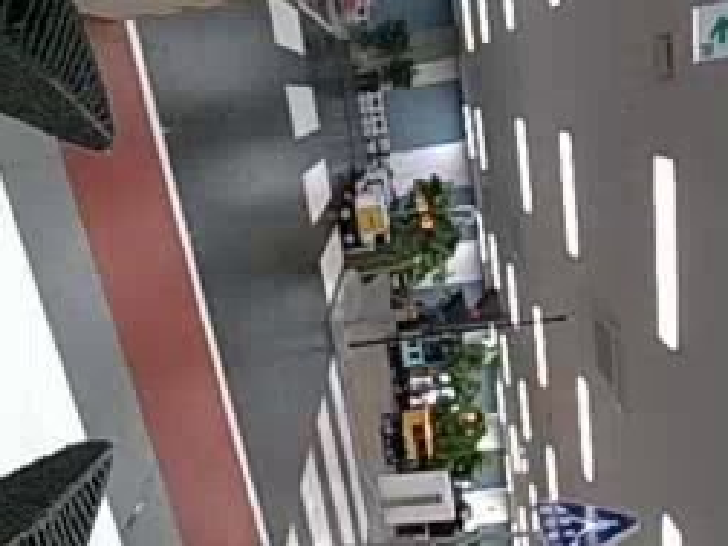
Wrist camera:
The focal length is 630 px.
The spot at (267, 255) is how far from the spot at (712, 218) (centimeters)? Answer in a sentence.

A straight line from the spot at (712, 218) to the spot at (267, 255) would be 288.3 centimeters long.

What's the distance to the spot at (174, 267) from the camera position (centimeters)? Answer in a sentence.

Seen from the camera, the spot at (174, 267) lies at a depth of 289.1 centimeters.

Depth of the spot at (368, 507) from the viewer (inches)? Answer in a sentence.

From the lens, the spot at (368, 507) is about 285.1 inches away.

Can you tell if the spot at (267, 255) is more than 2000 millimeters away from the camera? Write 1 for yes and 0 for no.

1

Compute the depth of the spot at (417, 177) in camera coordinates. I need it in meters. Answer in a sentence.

From the lens, the spot at (417, 177) is about 10.697 meters away.

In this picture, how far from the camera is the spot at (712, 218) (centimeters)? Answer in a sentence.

Seen from the camera, the spot at (712, 218) lies at a depth of 342.5 centimeters.

